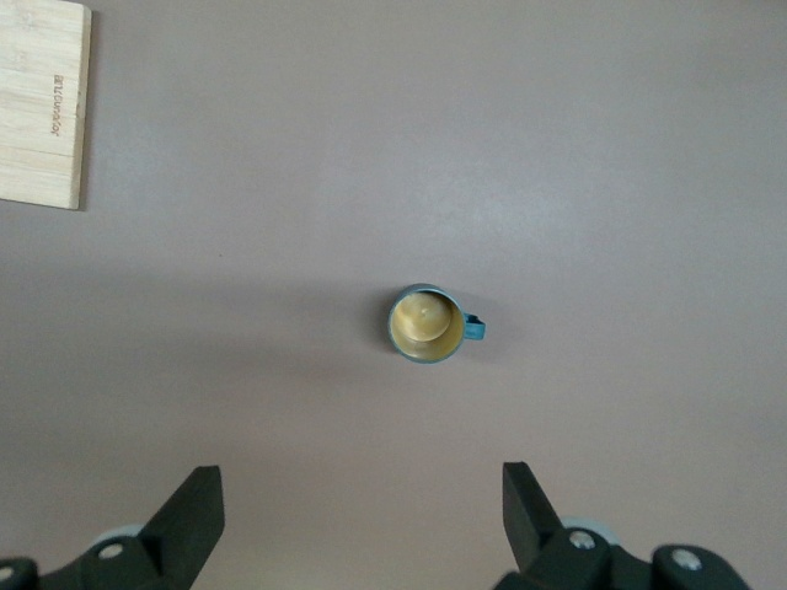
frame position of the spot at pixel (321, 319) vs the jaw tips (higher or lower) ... Higher
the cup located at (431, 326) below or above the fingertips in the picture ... Above
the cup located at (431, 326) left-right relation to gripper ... Right
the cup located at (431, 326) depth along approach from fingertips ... 44cm
